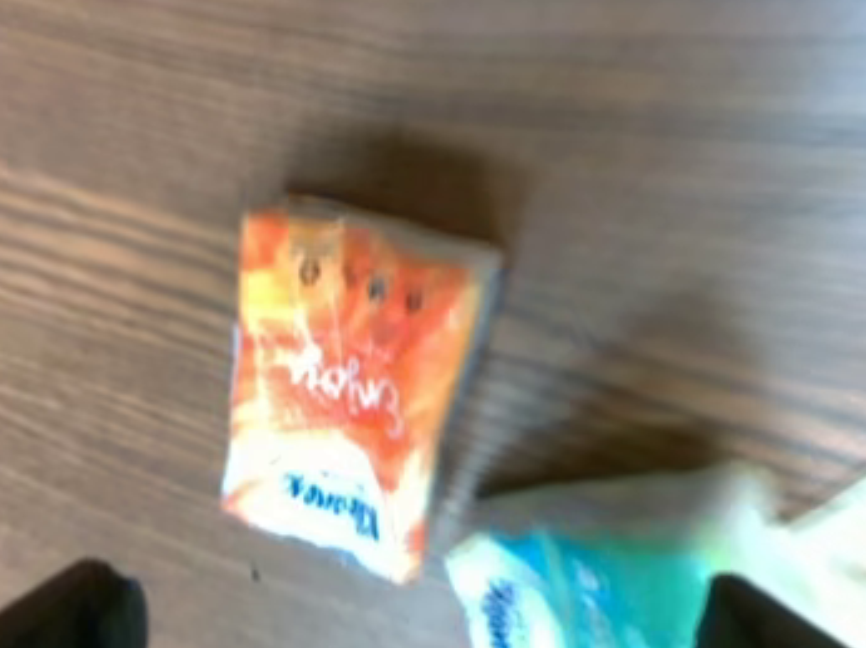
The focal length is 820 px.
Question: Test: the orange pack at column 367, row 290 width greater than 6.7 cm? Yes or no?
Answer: no

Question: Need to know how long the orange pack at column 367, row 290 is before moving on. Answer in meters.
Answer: It's 0.076 m long.

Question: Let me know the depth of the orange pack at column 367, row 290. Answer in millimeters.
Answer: Roughly 164 mm from the viewpoint.

